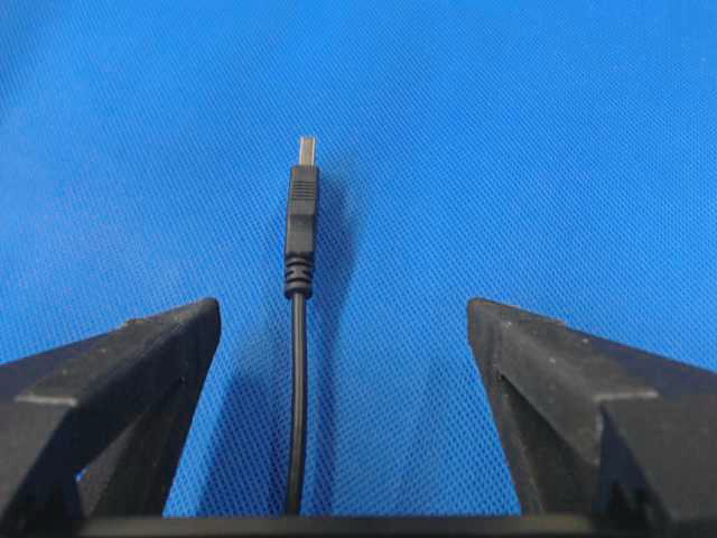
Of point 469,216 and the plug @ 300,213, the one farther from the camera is point 469,216.
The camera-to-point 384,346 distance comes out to 178 mm.
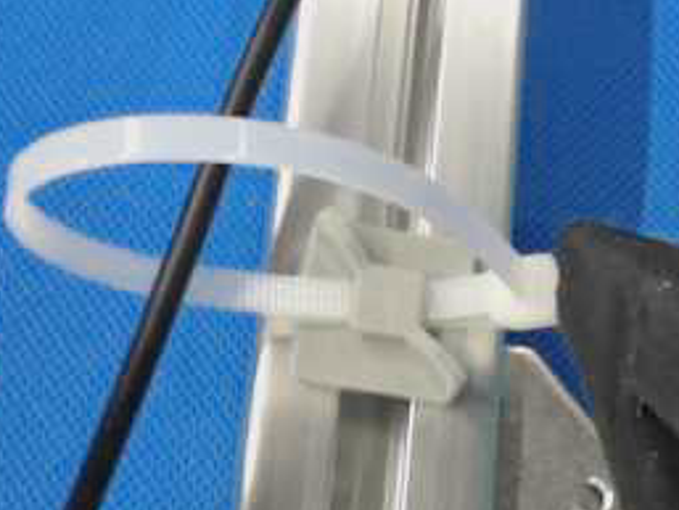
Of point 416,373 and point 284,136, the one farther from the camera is point 416,373.
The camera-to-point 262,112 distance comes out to 246 mm.
